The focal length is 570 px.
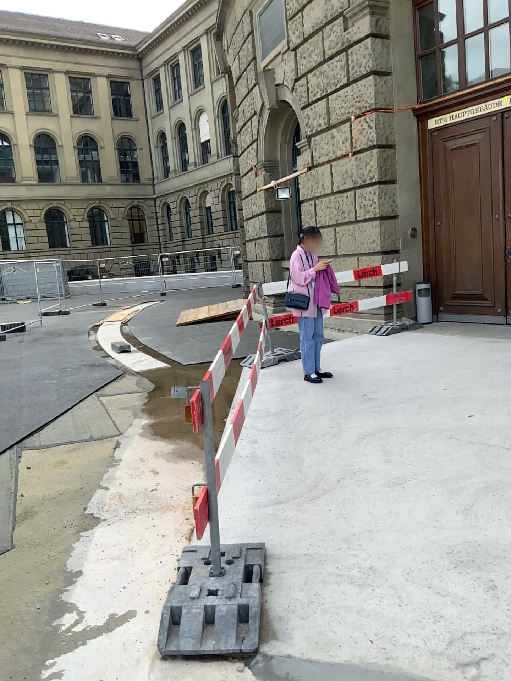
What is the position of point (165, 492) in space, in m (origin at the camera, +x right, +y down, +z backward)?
(-0.62, 1.05, -3.87)

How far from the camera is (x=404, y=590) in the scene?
2.46 m

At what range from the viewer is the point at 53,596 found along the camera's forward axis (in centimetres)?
272

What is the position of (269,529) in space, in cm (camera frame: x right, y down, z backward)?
(7, 104, -308)

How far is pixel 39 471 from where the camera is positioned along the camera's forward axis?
183 inches

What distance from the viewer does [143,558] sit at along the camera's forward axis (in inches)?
118

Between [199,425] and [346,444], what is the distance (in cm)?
199

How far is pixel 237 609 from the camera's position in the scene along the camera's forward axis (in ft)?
7.50

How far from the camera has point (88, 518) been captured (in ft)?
11.5

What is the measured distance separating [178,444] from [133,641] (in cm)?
258

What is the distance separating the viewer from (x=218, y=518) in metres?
3.11

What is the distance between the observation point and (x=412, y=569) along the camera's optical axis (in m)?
2.61

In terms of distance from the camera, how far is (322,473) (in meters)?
3.72

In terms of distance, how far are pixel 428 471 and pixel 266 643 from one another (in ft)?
5.86

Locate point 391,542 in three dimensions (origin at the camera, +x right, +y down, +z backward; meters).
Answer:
(0.68, 1.03, -2.84)
